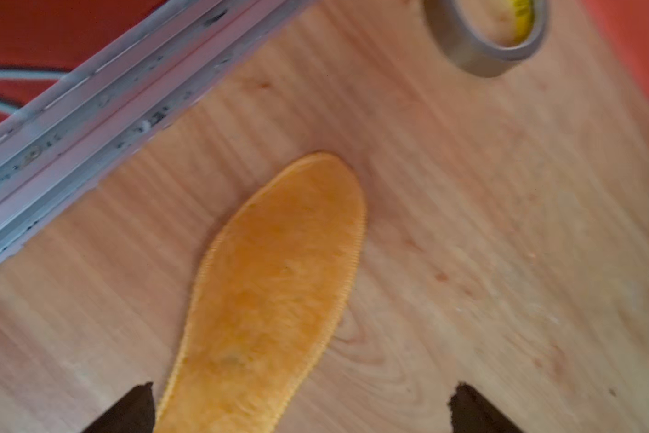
Q1. L/R offset to the amber-yellow insole at (x=280, y=262) from the tips? No need to be exact.
A1. Left 10 millimeters

Q2. Estimate how far from the lens the amber-yellow insole at (x=280, y=262) is. No need to be exact.
A2. 175 millimeters

